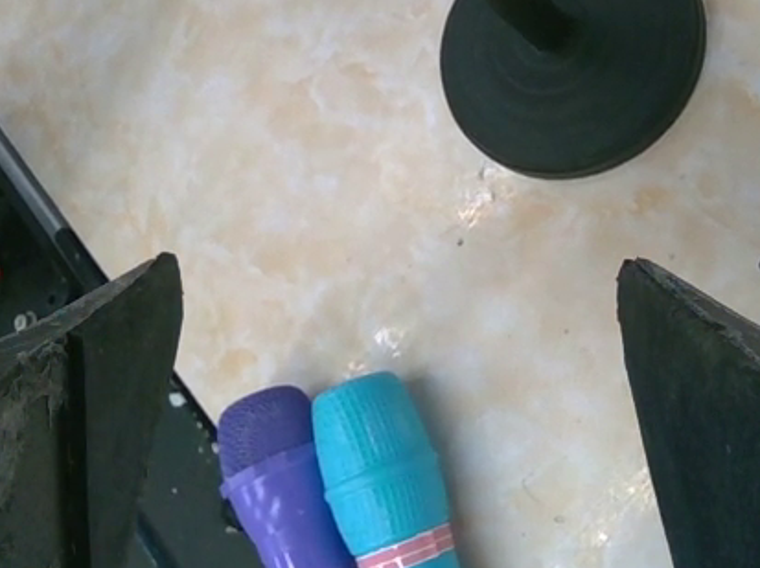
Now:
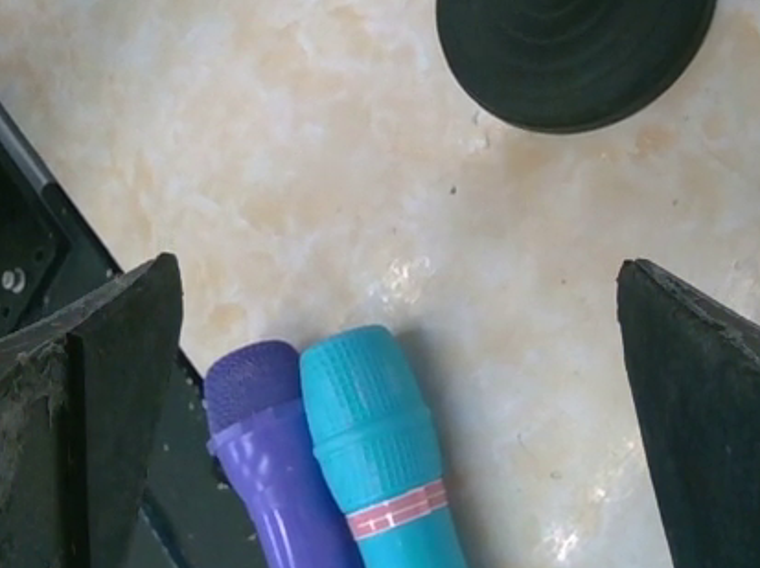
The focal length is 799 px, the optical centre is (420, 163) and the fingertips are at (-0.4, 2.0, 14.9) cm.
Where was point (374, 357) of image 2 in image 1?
[384, 403]
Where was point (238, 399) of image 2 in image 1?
[251, 444]
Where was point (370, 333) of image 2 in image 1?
[380, 379]
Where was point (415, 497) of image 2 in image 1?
[423, 540]
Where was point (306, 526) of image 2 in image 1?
out of view
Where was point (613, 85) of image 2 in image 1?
[607, 134]
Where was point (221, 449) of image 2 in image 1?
[234, 493]
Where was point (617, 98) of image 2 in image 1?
[611, 146]
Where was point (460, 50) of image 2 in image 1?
[464, 97]
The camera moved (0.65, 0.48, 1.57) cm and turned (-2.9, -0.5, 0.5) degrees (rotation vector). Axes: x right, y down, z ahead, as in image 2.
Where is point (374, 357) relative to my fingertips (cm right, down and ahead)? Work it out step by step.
Match in image 1: (384, 403)
Lens distortion: small
With the camera's turn undone = (384, 403) rotated by (2.9, 0.5, -0.5) degrees = (393, 360)
Disparity in x = 393 − 374 = 19 px
Pixels from centre = 393 − 420 = -27 px
Depth = (focal length × move right − pixels from centre × move ahead) / disparity = (799 × 0.65 − (-27) × 1.57) / 19 = (519.35 − (-42.39)) / 19 = 561.74 / 19 = 29.6 cm
Right of the camera = (x − centre x) × depth / focal length = (374 − 420) × 29.6 / 799 = -1.7 cm
Down from the camera = (y − centre y) × depth / focal length = (357 − 163) × 29.6 / 799 = 7.2 cm
From the fingertips = (right, down, depth) − fingertips = (-1.7, 7.2, 29.6) − (-0.4, 2.0, 14.9) = (-1.3, 5.2, 14.7) cm
Between the fingers? no
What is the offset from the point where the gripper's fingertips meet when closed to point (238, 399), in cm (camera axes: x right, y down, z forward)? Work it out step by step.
Match in image 1: (251, 444)
Lens distortion: small
With the camera's turn undone = (251, 444) rotated by (2.9, 0.5, -0.5) degrees = (263, 400)
Disparity in x = 263 − 238 = 25 px
Pixels from centre = 263 − 420 = -157 px
Depth = (focal length × move right − pixels from centre × move ahead) / disparity = (799 × 0.65 − (-157) × 1.57) / 25 = (519.35 − (-246.49)) / 25 = 765.84 / 25 = 30.6 cm
Right of the camera = (x − centre x) × depth / focal length = (238 − 420) × 30.6 / 799 = -7.0 cm
Down from the camera = (y − centre y) × depth / focal length = (399 − 163) × 30.6 / 799 = 9.0 cm
From the fingertips = (right, down, depth) − fingertips = (-7.0, 9.0, 30.6) − (-0.4, 2.0, 14.9) = (-6.6, 7.0, 15.7) cm
Between the fingers? no
